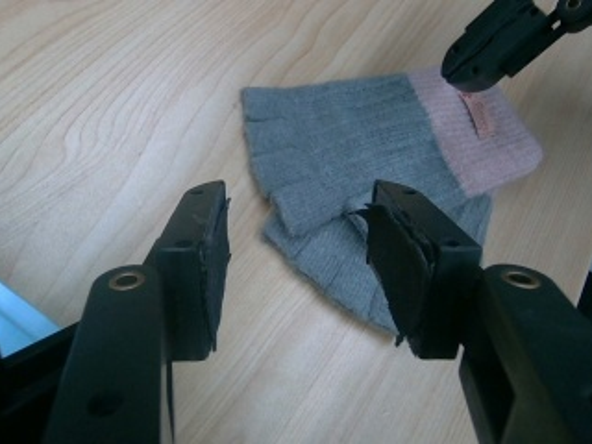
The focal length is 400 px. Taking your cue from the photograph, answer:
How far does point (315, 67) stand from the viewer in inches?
10.22

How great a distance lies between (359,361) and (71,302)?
0.455 feet

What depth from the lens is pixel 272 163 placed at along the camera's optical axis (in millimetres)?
215

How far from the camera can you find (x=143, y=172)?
203 mm

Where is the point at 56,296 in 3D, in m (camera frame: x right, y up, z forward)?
(-0.106, -0.033, 0.171)

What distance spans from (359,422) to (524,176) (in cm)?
19.5

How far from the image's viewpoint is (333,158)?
0.744 ft

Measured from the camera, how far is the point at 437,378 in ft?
0.690

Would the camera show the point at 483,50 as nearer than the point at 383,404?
Yes

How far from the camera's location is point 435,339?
86mm

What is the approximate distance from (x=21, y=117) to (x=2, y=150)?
0.067 feet

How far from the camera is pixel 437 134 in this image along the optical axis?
0.844 feet

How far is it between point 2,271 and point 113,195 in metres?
0.058

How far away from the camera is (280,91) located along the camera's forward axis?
0.780 feet

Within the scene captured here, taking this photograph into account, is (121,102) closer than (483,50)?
No

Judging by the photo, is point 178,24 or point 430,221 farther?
point 178,24

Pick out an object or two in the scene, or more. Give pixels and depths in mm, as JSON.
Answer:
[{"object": "pink cuff", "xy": [487, 130], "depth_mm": 271}]

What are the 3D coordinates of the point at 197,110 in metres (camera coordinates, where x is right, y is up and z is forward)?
(-0.056, 0.063, 0.224)
